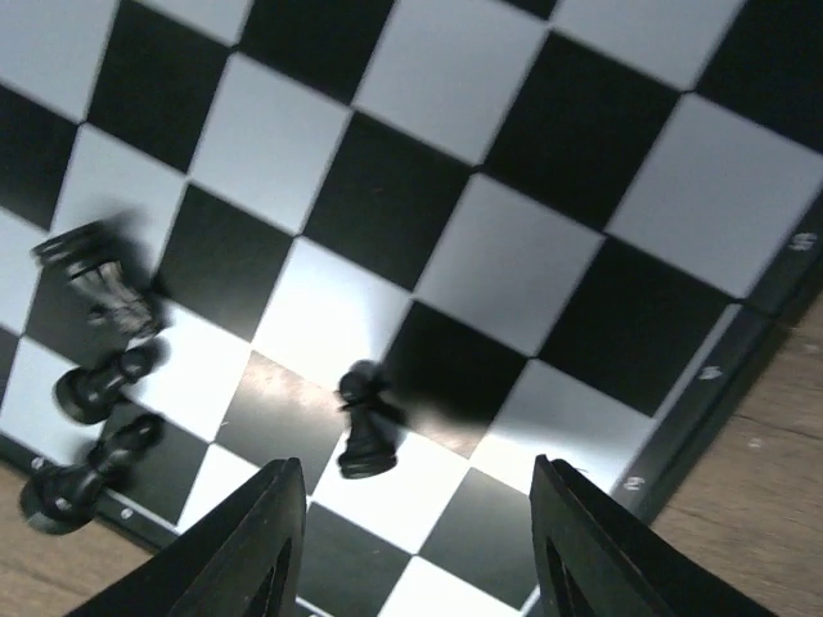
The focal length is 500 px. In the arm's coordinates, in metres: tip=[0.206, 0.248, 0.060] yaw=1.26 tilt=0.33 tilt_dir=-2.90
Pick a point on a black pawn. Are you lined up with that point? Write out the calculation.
Black pawn: at (86, 395)
Where the gripper would land: (439, 426)
Error right in the picture ≈ -0.089 m
Error up in the picture ≈ 0.006 m
Picture right, in the arm's axes = (cos(yaw), sin(yaw)) = (cos(1.26), sin(1.26)) = (0.306, 0.952)
Picture up, in the arm's axes = (-sin(yaw), cos(yaw)) = (-0.952, 0.306)
Move = error right * picture right + error up * picture up = -0.089 * (0.306, 0.952) + 0.006 * (-0.952, 0.306) = (-0.033, -0.083) m
New position = tip + move = (0.206, 0.248) + (-0.033, -0.083) = (0.173, 0.165) m
Distance to move = sqrt((-0.033)^2 + (-0.083)^2) = 0.089 m
Lined up (within 0.02 m)? 0.089 >= 0.02, so no
